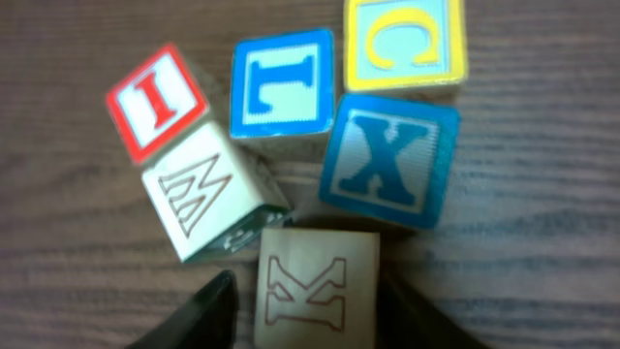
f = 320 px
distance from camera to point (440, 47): 78 millimeters
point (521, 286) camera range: 91 millimeters
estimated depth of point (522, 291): 90 millimeters
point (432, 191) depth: 73 millimeters
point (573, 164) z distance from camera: 93 millimeters
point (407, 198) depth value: 74 millimeters
